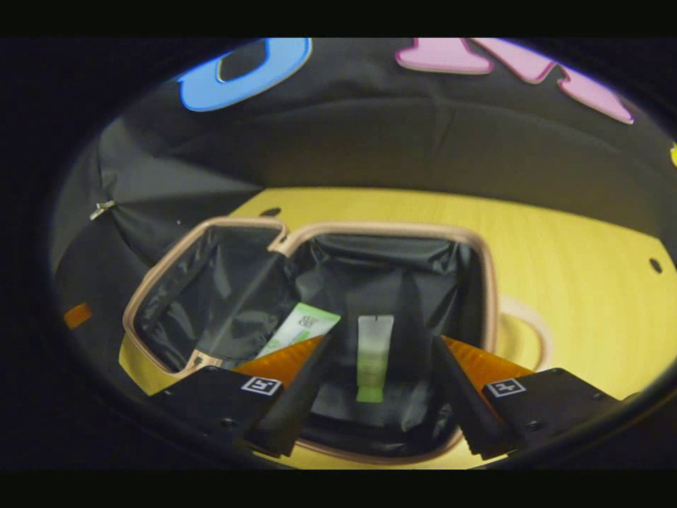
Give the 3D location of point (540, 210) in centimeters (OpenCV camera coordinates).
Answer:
(39.7, -11.8, 26.9)

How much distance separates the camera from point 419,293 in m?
0.213

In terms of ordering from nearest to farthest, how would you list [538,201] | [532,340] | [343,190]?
[532,340]
[538,201]
[343,190]

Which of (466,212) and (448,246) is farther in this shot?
(466,212)

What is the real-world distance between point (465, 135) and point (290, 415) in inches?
15.40

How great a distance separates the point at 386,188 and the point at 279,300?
13.18 inches

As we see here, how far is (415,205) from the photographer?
357mm

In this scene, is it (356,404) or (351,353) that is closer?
(356,404)

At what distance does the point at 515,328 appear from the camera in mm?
155

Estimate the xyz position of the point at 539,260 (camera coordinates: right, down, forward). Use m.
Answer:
(0.287, 0.003, 0.203)

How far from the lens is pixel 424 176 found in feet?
1.182

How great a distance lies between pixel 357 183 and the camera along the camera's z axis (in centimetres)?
45.0

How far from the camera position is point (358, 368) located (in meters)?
0.172

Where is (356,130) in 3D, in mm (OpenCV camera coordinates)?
(17, -244, 307)

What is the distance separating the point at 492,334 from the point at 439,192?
0.349 metres

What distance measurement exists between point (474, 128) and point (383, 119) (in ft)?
0.468

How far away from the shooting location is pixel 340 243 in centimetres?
24.7

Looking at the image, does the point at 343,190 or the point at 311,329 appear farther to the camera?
the point at 343,190

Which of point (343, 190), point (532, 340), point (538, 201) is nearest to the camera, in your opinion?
point (532, 340)

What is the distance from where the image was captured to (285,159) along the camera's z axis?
434 millimetres

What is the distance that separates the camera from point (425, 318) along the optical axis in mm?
192

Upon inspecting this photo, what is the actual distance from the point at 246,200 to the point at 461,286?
2.004 ft

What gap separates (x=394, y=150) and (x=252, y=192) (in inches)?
17.43
